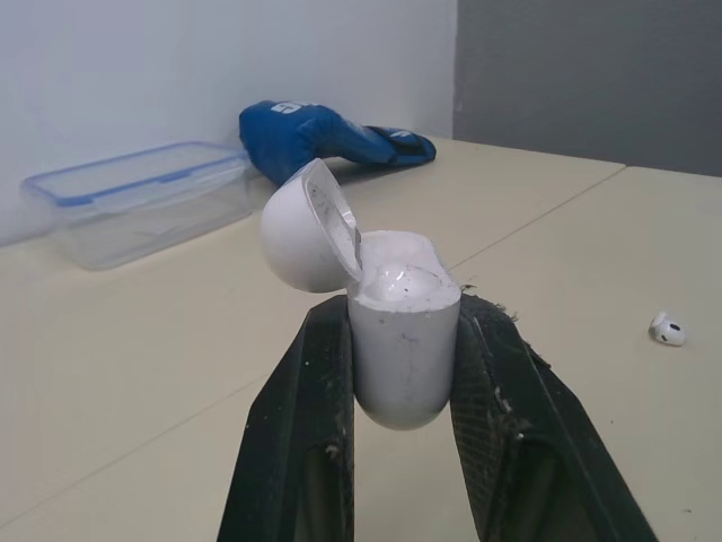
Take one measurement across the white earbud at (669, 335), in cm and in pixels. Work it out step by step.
True size ≈ 2.1 cm
Opposite edges: (653, 320), (680, 345)
Size in pixels = √((680 − 653)² + (345 − 320)²) = 37 px
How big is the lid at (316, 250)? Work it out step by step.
True size ≈ 2.1 cm
Opposite edges: (284, 185), (336, 289)
Size in pixels = √((336 − 284)² + (289 − 185)²) = 116 px
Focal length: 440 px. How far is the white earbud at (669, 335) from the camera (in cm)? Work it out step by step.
Distance from the camera = focal length × true size / size in pixels = 440 × 2.1 / 37 = 25.0 cm
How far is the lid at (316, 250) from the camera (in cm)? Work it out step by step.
Distance from the camera = focal length × true size / size in pixels = 440 × 2.1 / 116 = 8.0 cm
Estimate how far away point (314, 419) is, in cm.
6.0
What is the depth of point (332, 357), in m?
0.07
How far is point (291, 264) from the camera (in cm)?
7.6
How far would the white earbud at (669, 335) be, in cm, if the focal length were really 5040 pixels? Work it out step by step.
Distance from the camera = focal length × true size / size in pixels = 5040 × 2.1 / 37 = 286.1 cm
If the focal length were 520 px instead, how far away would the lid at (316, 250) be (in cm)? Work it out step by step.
Distance from the camera = focal length × true size / size in pixels = 520 × 2.1 / 116 = 9.4 cm
